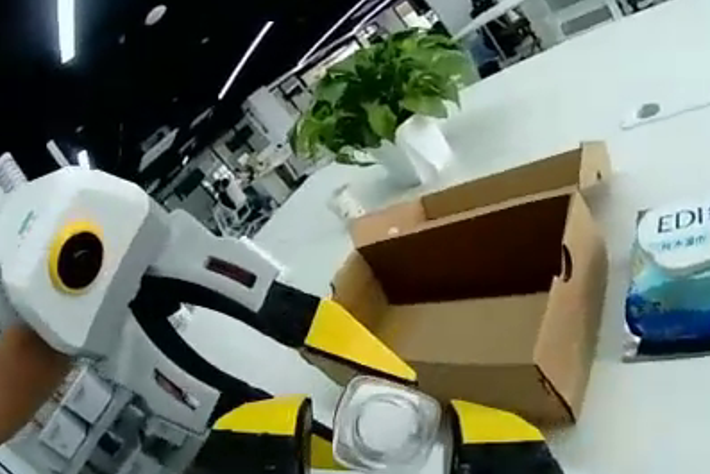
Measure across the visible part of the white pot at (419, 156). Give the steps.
Actual span ~ 14.8 cm
Opposite edges: (390, 178), (442, 130)
Apparent span = sqrt((442 - 390)**2 + (178 - 130)**2) = 71 px
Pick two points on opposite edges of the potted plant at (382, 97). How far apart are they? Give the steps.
Actual span ~ 24.4 cm
Opposite edges: (320, 81), (446, 115)
Apparent span = sqrt((446 - 320)**2 + (115 - 81)**2) = 131 px
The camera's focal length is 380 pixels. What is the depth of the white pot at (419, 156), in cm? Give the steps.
Depth = focal length * actual span / apparent span = 380 * 14.8 / 71 = 79.2 cm
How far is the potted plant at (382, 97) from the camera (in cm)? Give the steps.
Depth = focal length * actual span / apparent span = 380 * 24.4 / 131 = 70.8 cm
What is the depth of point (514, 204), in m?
0.31
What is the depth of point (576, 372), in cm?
21.1
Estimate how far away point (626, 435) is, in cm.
17.7
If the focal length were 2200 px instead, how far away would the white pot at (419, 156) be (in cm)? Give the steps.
Depth = focal length * actual span / apparent span = 2200 * 14.8 / 71 = 458.6 cm
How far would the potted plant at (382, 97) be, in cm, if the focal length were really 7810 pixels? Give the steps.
Depth = focal length * actual span / apparent span = 7810 * 24.4 / 131 = 1454.7 cm
